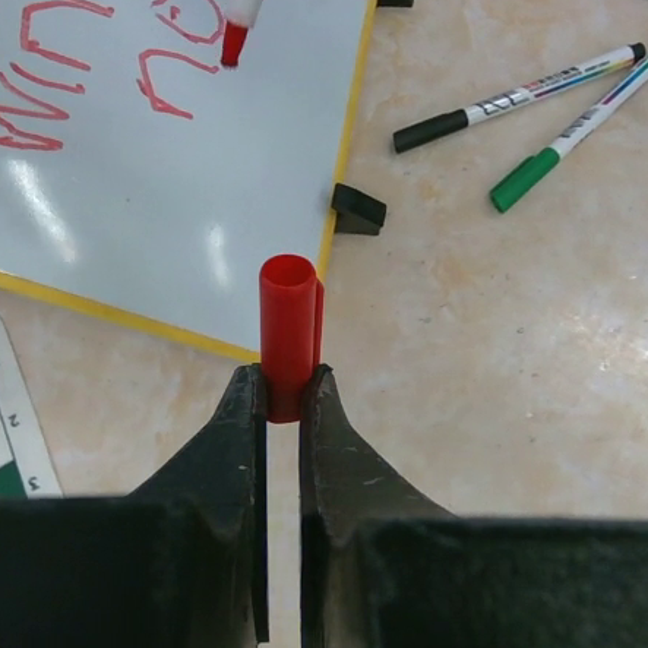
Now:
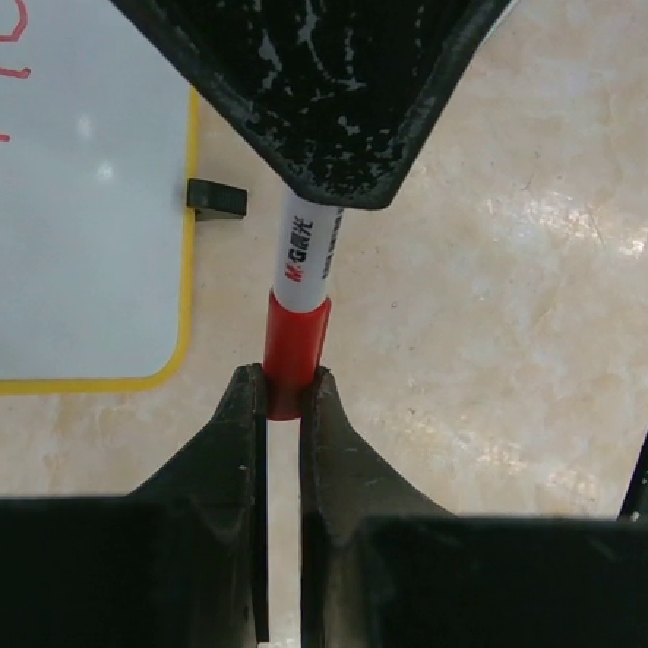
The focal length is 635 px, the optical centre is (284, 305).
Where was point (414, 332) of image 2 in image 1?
[539, 360]
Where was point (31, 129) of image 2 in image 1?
[211, 114]
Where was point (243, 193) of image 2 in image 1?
[383, 208]
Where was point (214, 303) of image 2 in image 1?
[340, 309]
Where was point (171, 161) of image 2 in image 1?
[322, 170]
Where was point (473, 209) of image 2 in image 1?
[608, 248]
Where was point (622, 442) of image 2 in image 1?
out of view
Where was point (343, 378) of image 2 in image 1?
[460, 396]
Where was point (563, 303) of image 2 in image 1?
out of view
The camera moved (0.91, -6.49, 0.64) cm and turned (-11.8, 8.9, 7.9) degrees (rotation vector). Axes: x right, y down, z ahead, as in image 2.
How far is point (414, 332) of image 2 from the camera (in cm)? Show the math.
Same point in image 1: (539, 360)
Lens distortion: small
Without the rotation = (539, 360) rotated by (11.8, -8.9, -7.9) degrees = (428, 202)
Disparity in y = 202 - 332 = -130 px
Pixels from centre = 202 - 305 = -103 px
Depth = (focal length * move down - pixels from centre * move ahead) / disparity = (635 * (-6.49) - (-103) * 0.64) / (-130) = (-4121.15 - (-65.92)) / (-130) = -4055.23 / (-130) = 31.2 cm
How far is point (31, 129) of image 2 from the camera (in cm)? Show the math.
Same point in image 1: (211, 114)
Lens distortion: small
Without the rotation = (211, 114) rotated by (11.8, -8.9, -7.9) degrees = (58, -29)
Disparity in y = -29 - 129 = -158 px
Pixels from centre = -29 - 305 = -334 px
Depth = (focal length * move down - pixels from centre * move ahead) / disparity = (635 * (-6.49) - (-334) * 0.64) / (-158) = (-4121.15 - (-213.76)) / (-158) = -3907.39 / (-158) = 24.7 cm
